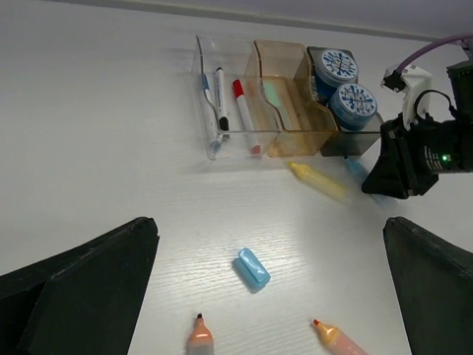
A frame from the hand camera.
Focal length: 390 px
Question: To center the gripper on the pink marker seen at (x=344, y=348), go left or right?
Answer: right

Question: What is the separation between the fingertips and the yellow marker seen at (x=306, y=174)?
Answer: 36.9 cm

Question: How much does the wrist need to advance for the fingertips to be even with the pink marker seen at (x=344, y=348)?
Answer: 4.0 cm

